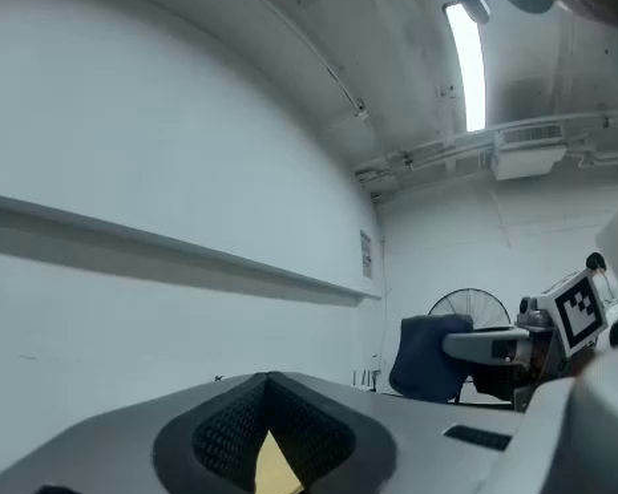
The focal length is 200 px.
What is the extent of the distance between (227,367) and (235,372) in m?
0.066

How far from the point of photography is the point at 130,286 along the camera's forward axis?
58.1 centimetres

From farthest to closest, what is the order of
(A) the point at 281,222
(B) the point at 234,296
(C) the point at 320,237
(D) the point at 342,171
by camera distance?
1. (D) the point at 342,171
2. (C) the point at 320,237
3. (A) the point at 281,222
4. (B) the point at 234,296

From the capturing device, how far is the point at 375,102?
1.839m

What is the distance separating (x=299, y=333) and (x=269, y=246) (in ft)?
2.418

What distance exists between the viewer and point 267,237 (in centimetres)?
107.3

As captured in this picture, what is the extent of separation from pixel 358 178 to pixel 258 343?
8.058 feet

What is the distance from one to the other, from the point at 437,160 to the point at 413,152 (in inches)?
13.13

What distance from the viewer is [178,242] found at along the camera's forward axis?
67.5 centimetres

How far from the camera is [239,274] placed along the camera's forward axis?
1058 millimetres

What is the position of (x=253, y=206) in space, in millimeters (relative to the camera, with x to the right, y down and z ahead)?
(-287, -219, 1028)

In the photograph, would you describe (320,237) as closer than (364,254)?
Yes

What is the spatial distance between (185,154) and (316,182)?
3.744 feet

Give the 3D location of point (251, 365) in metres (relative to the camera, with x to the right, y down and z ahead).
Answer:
(-0.308, 0.683, 0.989)

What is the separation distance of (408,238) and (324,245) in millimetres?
1825

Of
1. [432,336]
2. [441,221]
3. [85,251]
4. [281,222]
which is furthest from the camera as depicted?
[441,221]

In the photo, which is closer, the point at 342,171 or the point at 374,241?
the point at 342,171

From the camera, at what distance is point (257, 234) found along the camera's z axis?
39.84 inches

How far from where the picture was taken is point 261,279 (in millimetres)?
1183

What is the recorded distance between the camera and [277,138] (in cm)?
135.7

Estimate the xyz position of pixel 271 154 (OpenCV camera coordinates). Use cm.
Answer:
(-22.4, -61.0, 126.5)

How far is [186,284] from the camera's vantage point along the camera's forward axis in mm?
787

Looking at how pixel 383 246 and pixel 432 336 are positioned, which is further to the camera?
pixel 383 246
